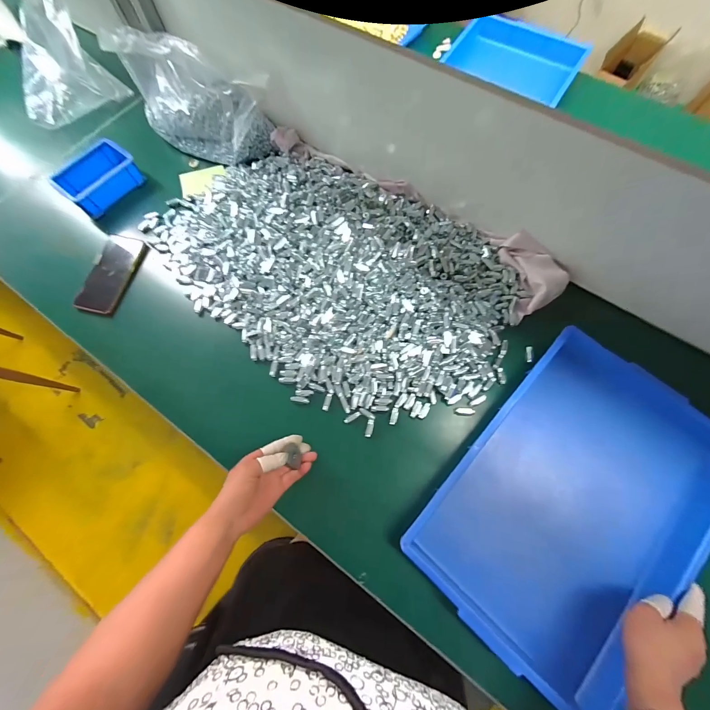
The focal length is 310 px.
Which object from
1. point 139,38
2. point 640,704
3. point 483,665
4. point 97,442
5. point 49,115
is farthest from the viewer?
point 97,442

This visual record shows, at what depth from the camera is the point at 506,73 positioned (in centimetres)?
74.6

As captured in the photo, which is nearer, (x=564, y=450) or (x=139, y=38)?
(x=564, y=450)

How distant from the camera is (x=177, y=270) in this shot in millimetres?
600

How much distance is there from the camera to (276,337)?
0.530 metres

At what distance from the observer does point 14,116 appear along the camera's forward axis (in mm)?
892

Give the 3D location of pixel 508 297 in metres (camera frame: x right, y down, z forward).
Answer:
(0.277, -0.104, 0.555)

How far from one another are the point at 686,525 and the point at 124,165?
3.770 ft

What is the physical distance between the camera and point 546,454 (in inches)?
18.34

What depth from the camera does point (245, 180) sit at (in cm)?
62.1

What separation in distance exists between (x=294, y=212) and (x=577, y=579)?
70.4 cm

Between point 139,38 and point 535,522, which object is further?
point 139,38

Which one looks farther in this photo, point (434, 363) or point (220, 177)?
point (220, 177)

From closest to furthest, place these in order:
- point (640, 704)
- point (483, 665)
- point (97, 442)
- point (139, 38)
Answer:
point (640, 704) < point (483, 665) < point (139, 38) < point (97, 442)

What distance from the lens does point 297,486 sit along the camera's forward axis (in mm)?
481

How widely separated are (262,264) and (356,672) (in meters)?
0.528

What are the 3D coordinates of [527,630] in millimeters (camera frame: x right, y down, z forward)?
(220, 350, 390)

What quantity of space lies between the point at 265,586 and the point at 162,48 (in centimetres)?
109.6

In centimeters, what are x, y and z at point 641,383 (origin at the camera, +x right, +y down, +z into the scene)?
(42.8, 4.3, 45.7)

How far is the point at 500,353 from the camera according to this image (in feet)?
1.714

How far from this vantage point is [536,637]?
38.7 centimetres

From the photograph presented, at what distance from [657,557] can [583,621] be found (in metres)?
0.137

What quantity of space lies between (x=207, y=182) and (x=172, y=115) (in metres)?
0.141
